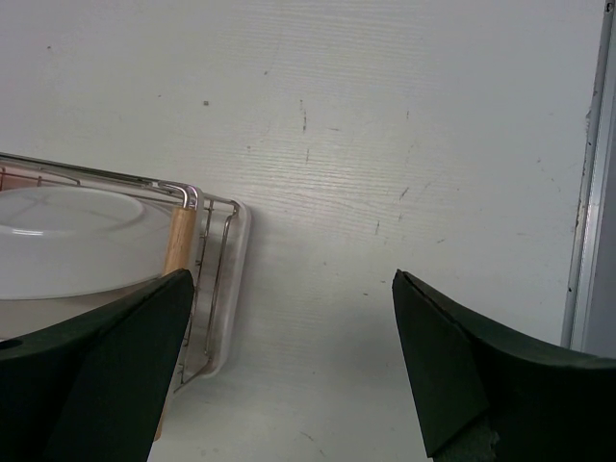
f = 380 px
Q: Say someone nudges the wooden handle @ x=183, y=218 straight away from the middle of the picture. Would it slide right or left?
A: left
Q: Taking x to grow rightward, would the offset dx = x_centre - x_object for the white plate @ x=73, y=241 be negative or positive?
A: positive
